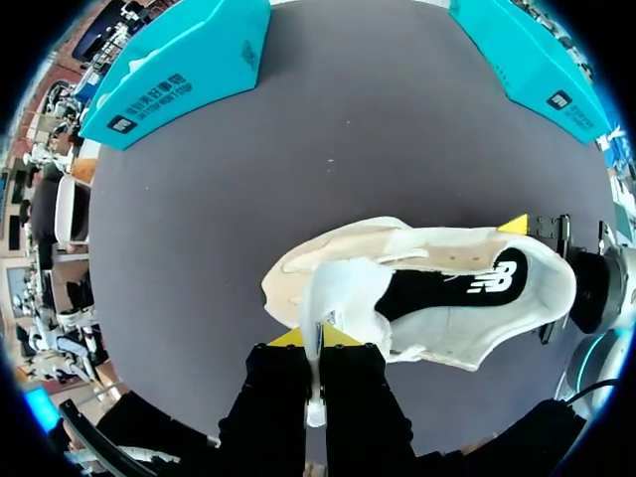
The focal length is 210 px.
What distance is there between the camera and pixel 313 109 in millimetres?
220

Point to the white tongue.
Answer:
(343,293)

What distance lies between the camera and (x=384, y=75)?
0.204 meters

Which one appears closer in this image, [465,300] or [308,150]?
[465,300]

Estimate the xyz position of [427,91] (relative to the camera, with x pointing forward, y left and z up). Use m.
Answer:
(0.195, -0.148, 0.200)

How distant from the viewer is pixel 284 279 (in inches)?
6.83

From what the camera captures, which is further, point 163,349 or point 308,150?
point 163,349

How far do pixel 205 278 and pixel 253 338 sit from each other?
0.100 meters

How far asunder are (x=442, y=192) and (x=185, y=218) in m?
0.328

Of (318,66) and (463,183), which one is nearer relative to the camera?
(463,183)

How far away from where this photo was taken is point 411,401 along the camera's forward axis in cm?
20.4

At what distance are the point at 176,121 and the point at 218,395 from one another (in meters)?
0.468

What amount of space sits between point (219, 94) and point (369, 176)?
24.9 centimetres

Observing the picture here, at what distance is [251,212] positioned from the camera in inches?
9.21

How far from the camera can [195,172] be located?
0.248 metres

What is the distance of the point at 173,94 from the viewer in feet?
0.637

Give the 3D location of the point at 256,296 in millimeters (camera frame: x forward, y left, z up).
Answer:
(235, 70, -63)

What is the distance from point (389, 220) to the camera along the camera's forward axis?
0.636 feet
